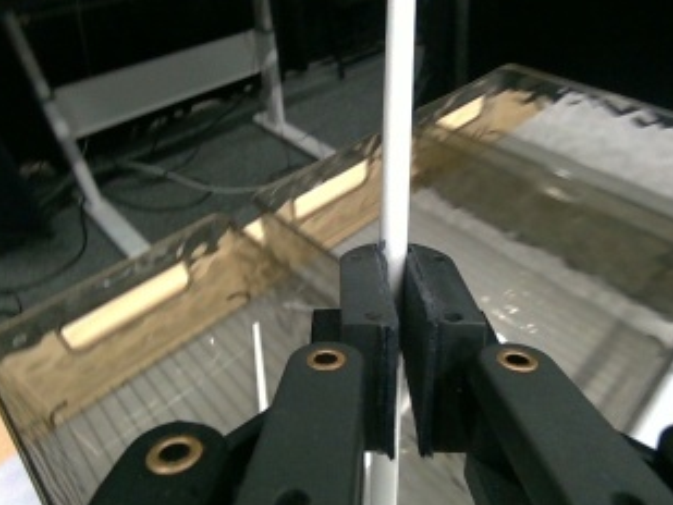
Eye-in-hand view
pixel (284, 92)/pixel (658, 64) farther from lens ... Pixel (284, 92).
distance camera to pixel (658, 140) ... 41.7 centimetres.
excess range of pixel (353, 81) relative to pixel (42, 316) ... 203.0 centimetres.
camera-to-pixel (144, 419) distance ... 29.5 centimetres.
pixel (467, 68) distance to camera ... 137.0 centimetres.
